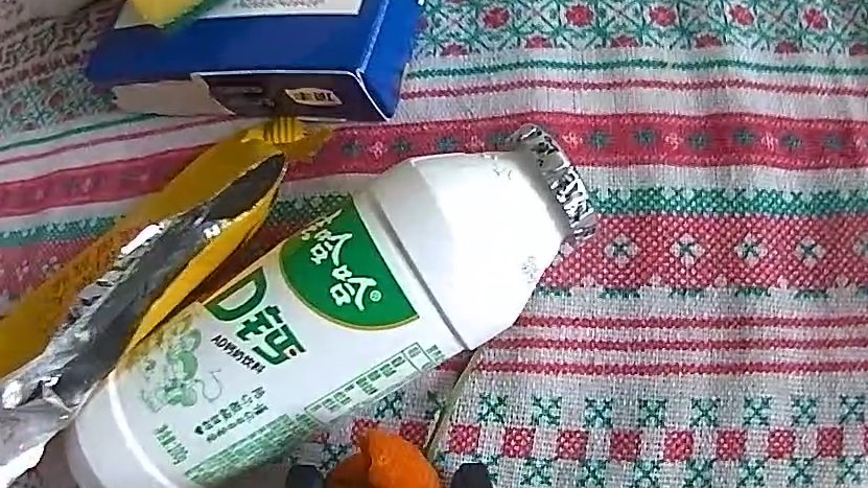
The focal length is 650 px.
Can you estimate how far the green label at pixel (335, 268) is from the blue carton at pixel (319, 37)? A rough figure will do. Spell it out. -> six centimetres
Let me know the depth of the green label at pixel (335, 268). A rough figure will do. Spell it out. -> eleven centimetres
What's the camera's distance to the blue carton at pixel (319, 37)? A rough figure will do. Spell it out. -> fourteen centimetres
